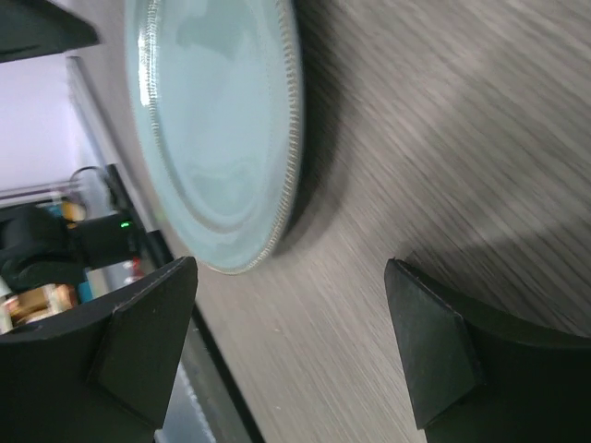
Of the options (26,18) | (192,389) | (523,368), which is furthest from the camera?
(192,389)

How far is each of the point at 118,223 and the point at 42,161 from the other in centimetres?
37.5

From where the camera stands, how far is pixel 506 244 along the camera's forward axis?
113 mm

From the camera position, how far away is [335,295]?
0.609 feet

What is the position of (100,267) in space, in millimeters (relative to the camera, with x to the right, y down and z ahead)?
(-236, 55, 430)

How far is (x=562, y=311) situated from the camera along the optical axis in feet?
0.344

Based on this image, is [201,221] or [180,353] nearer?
[180,353]

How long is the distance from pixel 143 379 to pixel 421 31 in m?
0.136

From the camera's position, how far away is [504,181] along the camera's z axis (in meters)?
0.109

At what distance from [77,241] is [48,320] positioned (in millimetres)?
383

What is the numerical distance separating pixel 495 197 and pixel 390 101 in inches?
1.99

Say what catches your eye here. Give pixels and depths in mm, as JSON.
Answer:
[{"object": "plate", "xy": [217, 129], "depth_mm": 240}]

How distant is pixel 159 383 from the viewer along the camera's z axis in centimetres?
10.9

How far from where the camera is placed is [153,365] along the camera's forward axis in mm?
105

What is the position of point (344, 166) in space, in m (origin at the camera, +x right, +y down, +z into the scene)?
(0.021, -0.024, 0.159)

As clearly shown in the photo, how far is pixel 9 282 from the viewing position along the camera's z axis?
0.365 metres

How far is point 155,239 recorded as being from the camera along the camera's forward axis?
1.341ft

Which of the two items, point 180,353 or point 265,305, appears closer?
point 180,353
